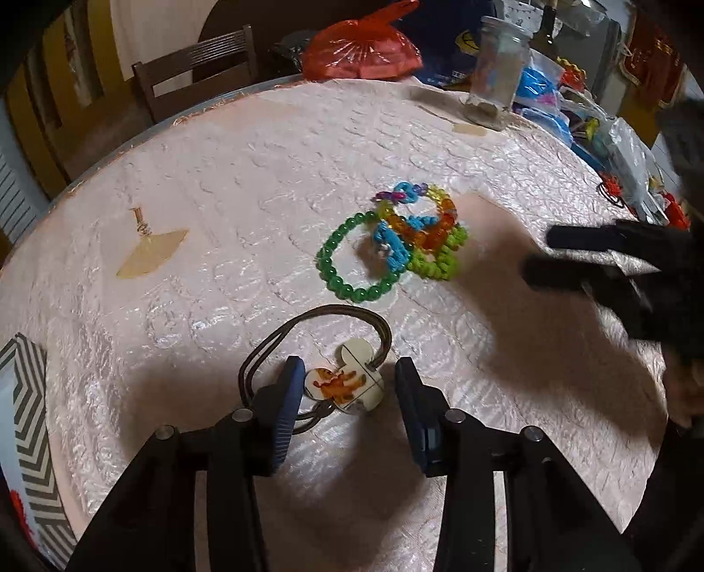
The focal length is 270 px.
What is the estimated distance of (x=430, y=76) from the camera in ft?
1.342

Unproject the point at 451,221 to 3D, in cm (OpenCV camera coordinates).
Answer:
(6.5, -4.9, 16.7)

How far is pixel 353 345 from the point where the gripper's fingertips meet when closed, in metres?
0.011

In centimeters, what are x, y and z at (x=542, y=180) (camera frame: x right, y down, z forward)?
(21.9, -13.3, 23.4)

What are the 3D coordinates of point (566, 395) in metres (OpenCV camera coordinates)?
(0.126, 0.059, 0.115)

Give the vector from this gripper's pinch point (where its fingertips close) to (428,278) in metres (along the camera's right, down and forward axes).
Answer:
(0.045, -0.045, 0.024)

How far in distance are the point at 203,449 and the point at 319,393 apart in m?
0.063

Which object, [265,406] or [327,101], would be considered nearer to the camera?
[265,406]

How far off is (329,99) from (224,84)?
0.580 meters

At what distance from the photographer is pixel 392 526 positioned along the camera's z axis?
8.6 cm

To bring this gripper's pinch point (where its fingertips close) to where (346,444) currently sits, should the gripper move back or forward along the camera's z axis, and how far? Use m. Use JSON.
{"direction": "back", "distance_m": 0.023}

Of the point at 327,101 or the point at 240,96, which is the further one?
the point at 240,96

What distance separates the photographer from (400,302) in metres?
0.146

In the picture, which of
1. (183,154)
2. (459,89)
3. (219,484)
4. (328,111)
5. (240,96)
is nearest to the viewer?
(219,484)

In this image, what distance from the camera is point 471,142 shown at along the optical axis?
0.262 metres

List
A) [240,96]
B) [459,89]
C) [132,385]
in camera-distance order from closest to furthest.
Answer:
[132,385] → [240,96] → [459,89]

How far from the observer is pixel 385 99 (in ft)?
1.065

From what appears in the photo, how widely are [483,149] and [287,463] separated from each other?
340 mm

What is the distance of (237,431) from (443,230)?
156mm

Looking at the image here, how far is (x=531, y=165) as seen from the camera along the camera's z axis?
24.9cm

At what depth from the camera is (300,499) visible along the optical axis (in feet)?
0.303

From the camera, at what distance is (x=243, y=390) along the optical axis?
118 mm

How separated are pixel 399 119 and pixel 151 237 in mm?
302

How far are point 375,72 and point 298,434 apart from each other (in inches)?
21.46

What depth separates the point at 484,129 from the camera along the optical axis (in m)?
0.293

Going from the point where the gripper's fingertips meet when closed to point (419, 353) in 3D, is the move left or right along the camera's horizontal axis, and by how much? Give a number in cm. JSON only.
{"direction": "right", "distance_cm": 3.4}

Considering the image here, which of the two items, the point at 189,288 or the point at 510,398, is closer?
the point at 510,398
